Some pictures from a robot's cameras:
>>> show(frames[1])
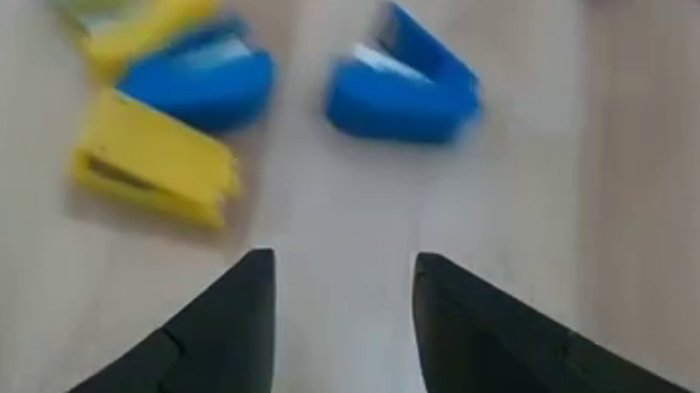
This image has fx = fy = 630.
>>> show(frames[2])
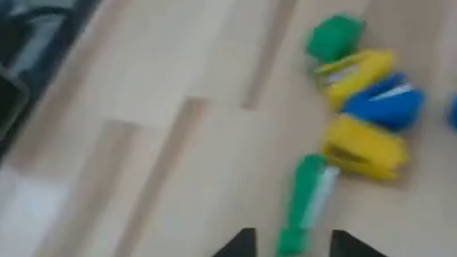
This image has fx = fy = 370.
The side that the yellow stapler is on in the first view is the left.
